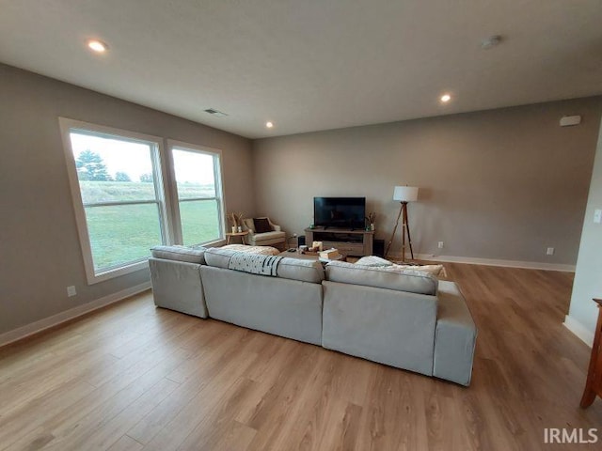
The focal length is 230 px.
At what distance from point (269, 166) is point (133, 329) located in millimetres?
4149

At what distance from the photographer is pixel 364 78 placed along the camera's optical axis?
102 inches

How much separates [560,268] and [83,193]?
22.8 ft

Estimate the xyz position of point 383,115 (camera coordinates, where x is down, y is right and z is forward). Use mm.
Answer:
(-1881, 1401, 3908)

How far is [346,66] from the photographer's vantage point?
91.4 inches

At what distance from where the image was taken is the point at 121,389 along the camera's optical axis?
1.65 m

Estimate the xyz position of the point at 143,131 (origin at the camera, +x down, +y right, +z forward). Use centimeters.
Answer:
(-136, -227, 330)

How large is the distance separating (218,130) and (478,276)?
528 centimetres

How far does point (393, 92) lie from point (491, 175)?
2.39 metres

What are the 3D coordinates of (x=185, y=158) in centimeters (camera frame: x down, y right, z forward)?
(-120, -205, 409)

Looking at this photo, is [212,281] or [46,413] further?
[212,281]

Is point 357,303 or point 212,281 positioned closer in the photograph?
point 357,303

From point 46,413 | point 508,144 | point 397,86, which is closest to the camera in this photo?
point 46,413

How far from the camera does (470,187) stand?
13.2 ft

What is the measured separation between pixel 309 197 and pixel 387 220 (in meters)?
1.74

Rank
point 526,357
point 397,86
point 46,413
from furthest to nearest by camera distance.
point 397,86
point 526,357
point 46,413

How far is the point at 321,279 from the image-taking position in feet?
6.42

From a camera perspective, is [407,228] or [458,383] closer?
[458,383]

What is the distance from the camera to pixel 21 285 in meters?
2.27

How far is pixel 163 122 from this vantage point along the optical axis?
357 centimetres

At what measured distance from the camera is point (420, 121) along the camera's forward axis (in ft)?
13.8

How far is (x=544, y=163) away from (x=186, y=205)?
595cm

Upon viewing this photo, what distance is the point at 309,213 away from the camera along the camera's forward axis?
5.34 meters
